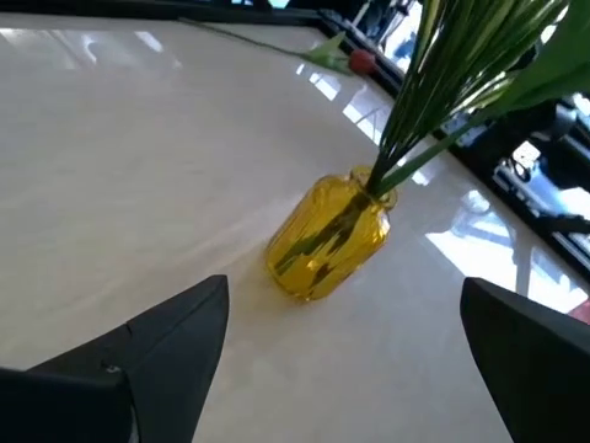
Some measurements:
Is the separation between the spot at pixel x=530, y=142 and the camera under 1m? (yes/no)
Yes
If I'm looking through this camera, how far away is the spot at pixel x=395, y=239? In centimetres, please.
About 42.6cm
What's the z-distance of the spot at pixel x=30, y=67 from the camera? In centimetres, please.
About 31.2cm
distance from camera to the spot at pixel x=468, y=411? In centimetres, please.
About 32.0cm
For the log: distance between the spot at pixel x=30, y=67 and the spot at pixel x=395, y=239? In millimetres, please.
About 364mm
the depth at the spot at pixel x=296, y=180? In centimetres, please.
About 40.1cm
